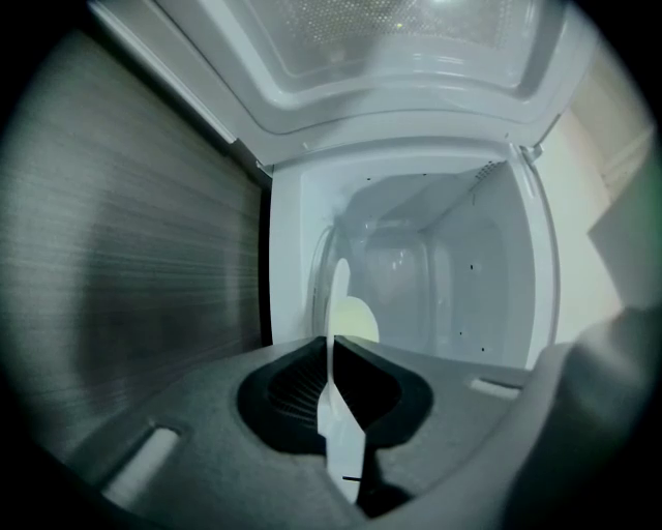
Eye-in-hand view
Prompt: Report the depth value at the surface at x=314, y=359. Give it in cm. Answer in a sentence.
Response: Looking through the camera, the surface at x=314, y=359 is about 8.7 cm away.

Prompt: From where the camera sits, does the surface at x=317, y=232 lie nearer than the surface at x=443, y=295?
Response: Yep.

Prompt: What's the length of the vector from the surface at x=223, y=262 to the surface at x=433, y=351? Give it in cm. Answer in a sentence.
Response: A straight line from the surface at x=223, y=262 to the surface at x=433, y=351 would be 38.9 cm long.

